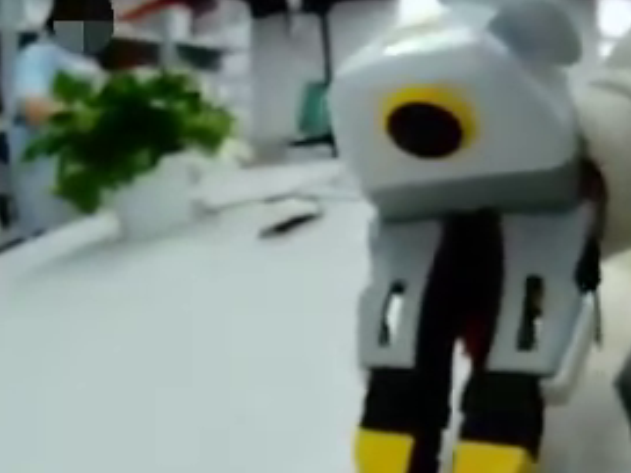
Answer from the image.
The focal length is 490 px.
**What's the camera's distance to pixel (x=365, y=404)? Give it in centimeters. Roughly is fine. Return JSON.**
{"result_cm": 15}

**Report the point-to-point distance between pixel (x=506, y=448) and pixel (x=365, y=404). Give it in centimeters. Roughly is fine. Return JSON.**
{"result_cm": 5}

**Determine whether pixel (x=506, y=448) is located at a distance greater than 20 cm from the camera. Return JSON.**
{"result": false}

